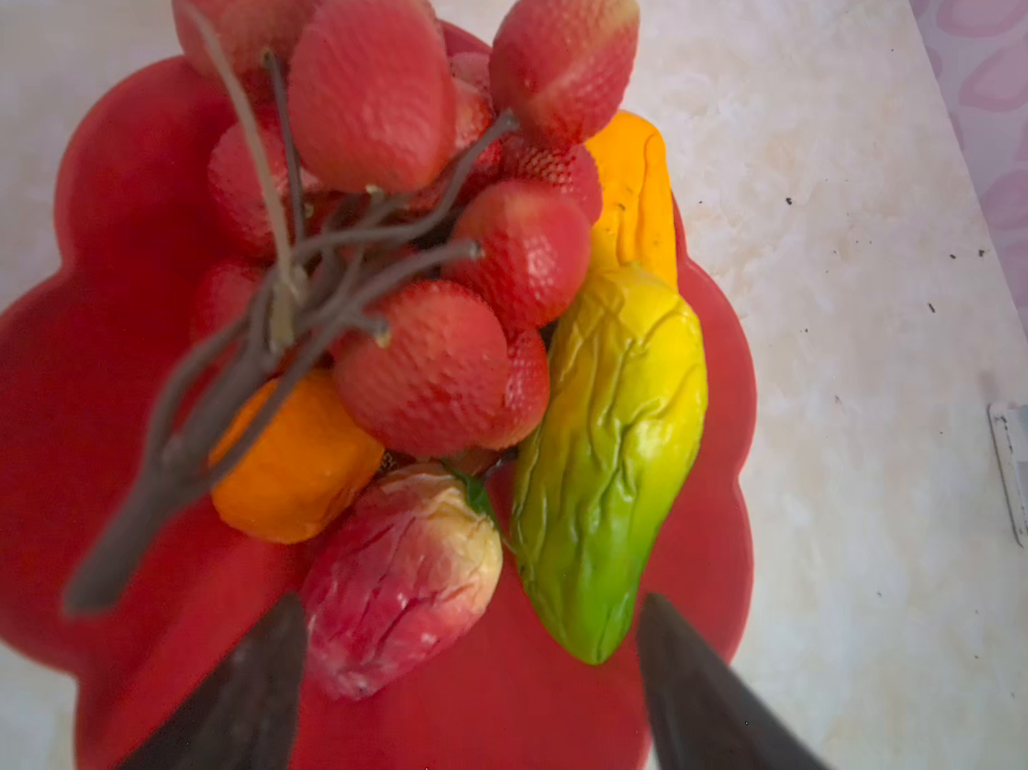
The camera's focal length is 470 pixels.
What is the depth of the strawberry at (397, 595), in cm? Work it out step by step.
Physical size ≈ 4.6 cm
Edges: (344, 521), (440, 653)
Size in the image = √((440 − 344)² + (653 − 521)²) = 163 px
Depth = focal length × physical size / size in the image = 470 × 4.6 / 163 = 13.3 cm
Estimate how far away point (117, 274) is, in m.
0.13
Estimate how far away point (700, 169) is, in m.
0.29
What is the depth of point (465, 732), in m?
0.15
